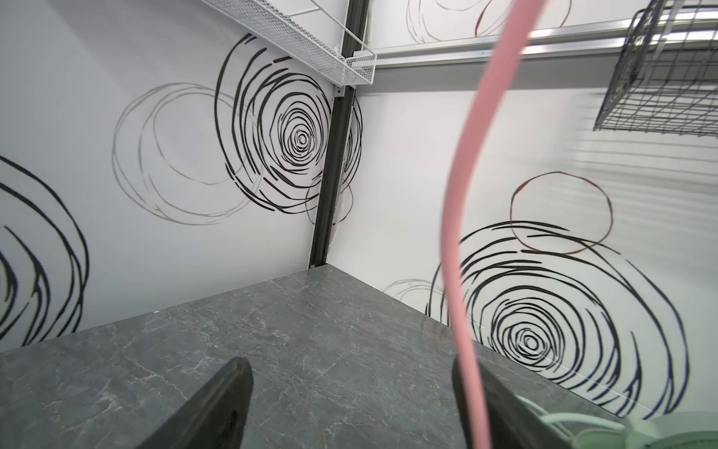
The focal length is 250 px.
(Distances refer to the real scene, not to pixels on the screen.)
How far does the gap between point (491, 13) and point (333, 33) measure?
0.285 metres

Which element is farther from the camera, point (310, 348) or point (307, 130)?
point (307, 130)

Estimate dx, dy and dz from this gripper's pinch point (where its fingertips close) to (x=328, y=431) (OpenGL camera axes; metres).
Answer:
(-0.017, -0.118, -0.120)

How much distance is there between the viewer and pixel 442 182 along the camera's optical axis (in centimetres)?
47.3

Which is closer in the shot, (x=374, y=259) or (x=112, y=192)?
(x=112, y=192)

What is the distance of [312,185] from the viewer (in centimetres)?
56.5

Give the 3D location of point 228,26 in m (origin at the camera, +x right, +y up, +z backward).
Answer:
(-0.175, 0.262, -0.359)

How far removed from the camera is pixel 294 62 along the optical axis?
0.456 metres

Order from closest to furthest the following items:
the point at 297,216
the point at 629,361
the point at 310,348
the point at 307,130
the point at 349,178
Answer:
the point at 310,348 → the point at 629,361 → the point at 307,130 → the point at 297,216 → the point at 349,178

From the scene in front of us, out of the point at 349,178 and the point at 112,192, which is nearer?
the point at 112,192

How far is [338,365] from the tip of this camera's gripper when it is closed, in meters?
0.220

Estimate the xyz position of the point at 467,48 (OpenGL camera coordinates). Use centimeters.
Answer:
(18.5, 25.7, -39.6)

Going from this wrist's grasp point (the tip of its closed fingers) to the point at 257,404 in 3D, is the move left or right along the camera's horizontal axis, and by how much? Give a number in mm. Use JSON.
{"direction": "left", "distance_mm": 82}

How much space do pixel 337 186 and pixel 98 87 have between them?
15.86 inches

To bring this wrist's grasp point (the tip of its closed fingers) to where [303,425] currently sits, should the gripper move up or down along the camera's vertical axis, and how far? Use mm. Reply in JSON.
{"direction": "down", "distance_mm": 113}

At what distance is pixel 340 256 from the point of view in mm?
608

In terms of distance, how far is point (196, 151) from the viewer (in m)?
0.368

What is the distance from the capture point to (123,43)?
283 millimetres

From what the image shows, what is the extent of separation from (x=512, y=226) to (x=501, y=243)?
0.100 feet

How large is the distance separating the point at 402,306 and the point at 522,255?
211mm

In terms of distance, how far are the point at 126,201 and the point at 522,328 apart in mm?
593

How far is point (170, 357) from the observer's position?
25.2cm

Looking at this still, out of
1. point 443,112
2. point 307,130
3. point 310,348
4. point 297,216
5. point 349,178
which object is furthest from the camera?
point 349,178

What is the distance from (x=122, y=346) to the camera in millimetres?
252

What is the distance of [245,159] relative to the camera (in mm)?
429

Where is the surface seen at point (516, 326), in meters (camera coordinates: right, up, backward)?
(0.267, -0.157, -0.403)

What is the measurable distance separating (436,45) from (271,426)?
1.726ft
